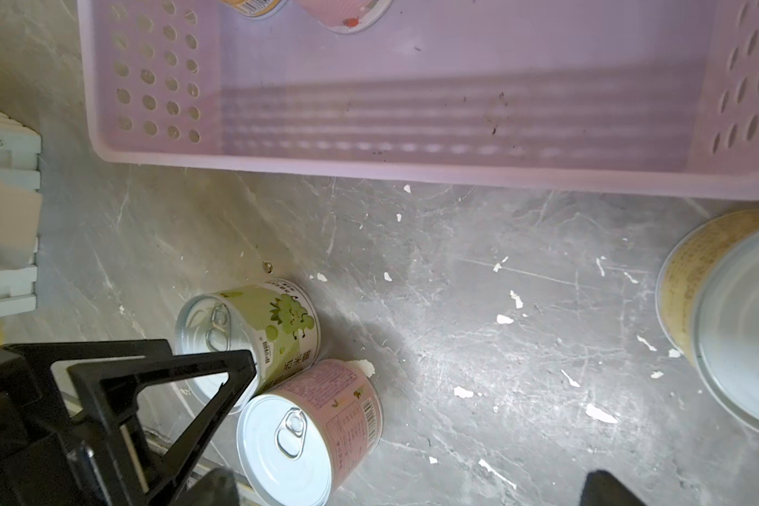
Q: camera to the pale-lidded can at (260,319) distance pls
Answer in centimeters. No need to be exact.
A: About 24 centimeters.
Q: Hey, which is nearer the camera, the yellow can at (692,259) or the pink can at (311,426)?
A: The yellow can.
